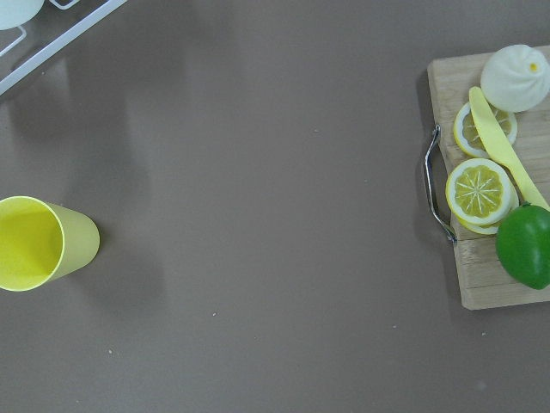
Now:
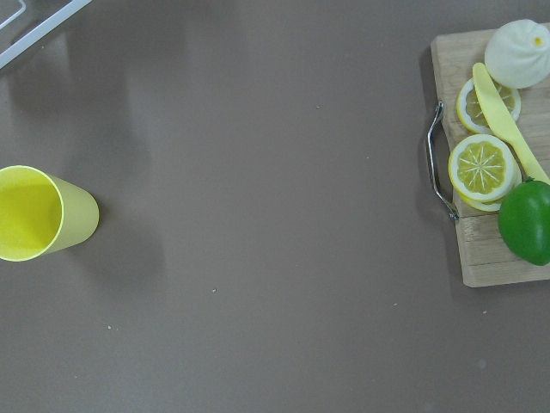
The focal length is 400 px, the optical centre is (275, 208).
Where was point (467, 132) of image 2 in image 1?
[465, 156]
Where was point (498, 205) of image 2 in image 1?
[495, 228]
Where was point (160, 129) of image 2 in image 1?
[159, 154]
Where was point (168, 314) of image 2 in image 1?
[168, 338]
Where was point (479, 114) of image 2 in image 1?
[476, 137]
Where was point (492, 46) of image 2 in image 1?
[488, 71]
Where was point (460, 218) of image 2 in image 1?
[458, 240]
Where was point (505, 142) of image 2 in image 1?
[502, 166]
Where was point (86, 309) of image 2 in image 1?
[87, 333]
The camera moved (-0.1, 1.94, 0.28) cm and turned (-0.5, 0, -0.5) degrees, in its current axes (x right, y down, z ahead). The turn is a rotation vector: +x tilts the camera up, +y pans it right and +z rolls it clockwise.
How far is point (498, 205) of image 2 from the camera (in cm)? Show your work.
Same point in image 1: (495, 228)
Lens distortion: small
With the camera's turn undone = (495, 228) rotated by (0.5, 0, 0.5) degrees = (495, 226)
Disparity in y = 226 - 205 = 21 px
Pixels from centre = 226 - 208 = 18 px
Depth = (focal length * move down - pixels from centre * move ahead) / disparity = (400 * 1.94 - 18 * 0.28) / 21 = (776 - 5.04) / 21 = 770.96 / 21 = 36.7 cm
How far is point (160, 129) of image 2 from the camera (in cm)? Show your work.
Same point in image 1: (159, 154)
Lens distortion: small
With the camera's turn undone = (159, 154) rotated by (0.5, 0, 0.5) degrees = (159, 149)
Disparity in y = 149 - 129 = 20 px
Pixels from centre = 149 - 208 = -59 px
Depth = (focal length * move down - pixels from centre * move ahead) / disparity = (400 * 1.94 - (-59) * 0.28) / 20 = (776 - (-16.52)) / 20 = 792.52 / 20 = 39.6 cm
